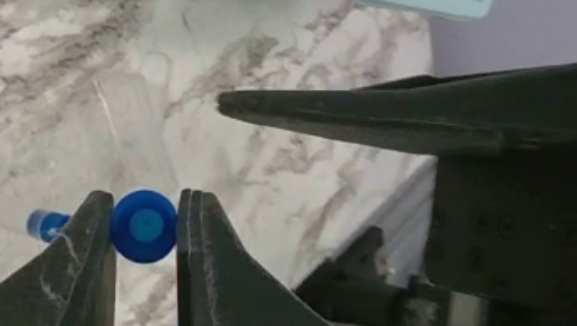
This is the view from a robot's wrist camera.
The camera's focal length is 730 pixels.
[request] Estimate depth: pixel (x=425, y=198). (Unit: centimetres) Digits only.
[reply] 82.6
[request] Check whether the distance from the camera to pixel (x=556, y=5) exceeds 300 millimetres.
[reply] Yes.
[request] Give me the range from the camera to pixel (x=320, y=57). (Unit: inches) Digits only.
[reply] 24.0
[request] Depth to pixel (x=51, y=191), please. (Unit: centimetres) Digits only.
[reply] 37.9
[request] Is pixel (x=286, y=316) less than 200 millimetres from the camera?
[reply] Yes.
